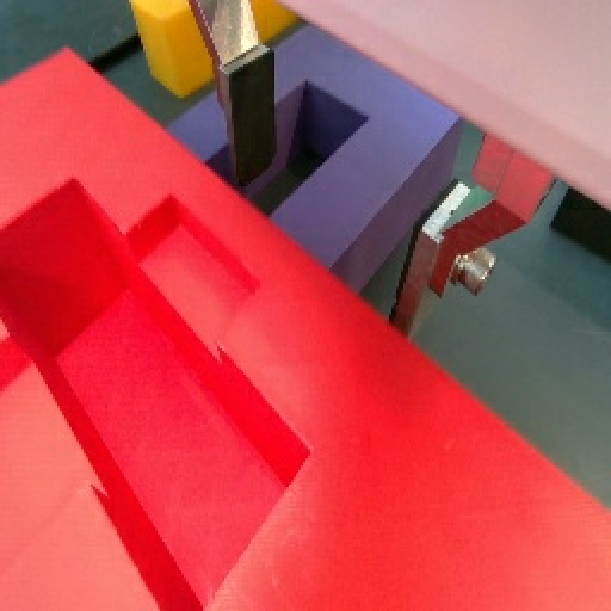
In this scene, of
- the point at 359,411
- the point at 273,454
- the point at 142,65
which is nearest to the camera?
the point at 359,411

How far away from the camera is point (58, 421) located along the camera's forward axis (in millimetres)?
93

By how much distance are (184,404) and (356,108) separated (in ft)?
0.40

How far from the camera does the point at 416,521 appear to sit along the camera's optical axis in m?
0.07

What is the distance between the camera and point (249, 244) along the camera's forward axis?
103mm

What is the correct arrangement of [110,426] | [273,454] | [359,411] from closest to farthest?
[359,411] → [273,454] → [110,426]

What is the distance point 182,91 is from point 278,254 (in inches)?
6.99

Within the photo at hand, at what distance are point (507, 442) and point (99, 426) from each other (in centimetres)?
12.7

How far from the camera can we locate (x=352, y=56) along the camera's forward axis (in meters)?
0.19

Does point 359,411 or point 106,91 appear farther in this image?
point 106,91

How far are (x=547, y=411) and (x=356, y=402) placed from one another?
95 mm

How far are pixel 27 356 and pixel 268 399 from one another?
0.226ft

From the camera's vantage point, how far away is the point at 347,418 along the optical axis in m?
0.08

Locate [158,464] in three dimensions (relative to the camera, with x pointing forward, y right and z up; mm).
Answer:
(124, -47, -39)

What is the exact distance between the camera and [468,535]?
68 mm

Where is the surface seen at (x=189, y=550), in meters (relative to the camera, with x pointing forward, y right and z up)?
(0.112, -0.033, -0.055)

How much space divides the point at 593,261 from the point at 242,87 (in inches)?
6.37

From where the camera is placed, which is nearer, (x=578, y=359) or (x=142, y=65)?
(x=578, y=359)

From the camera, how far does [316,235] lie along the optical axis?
137 millimetres

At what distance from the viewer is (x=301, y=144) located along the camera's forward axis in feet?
0.68

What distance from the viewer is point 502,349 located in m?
0.15

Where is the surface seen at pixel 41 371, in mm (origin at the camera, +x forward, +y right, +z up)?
(104, -72, -13)

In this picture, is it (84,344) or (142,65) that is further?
(142,65)
